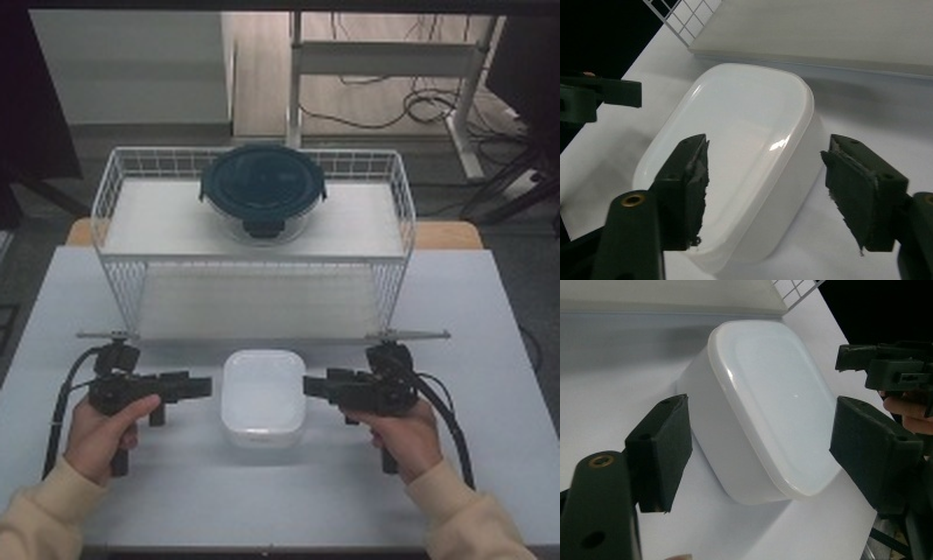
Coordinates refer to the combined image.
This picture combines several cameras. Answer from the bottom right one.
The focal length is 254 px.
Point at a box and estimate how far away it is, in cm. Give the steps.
Position in the image: (772, 402)
Opposite edges: (715, 328), (809, 497)
Span in pixels = √((809 − 715)² + (497 − 328)²) = 193 px
True span ≈ 11.7 cm
Distance = focal length × true span ÷ span in pixels = 254 × 11.7 ÷ 193 = 15.4 cm
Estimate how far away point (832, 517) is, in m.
0.27
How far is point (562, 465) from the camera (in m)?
0.13
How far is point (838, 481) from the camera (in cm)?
30.5
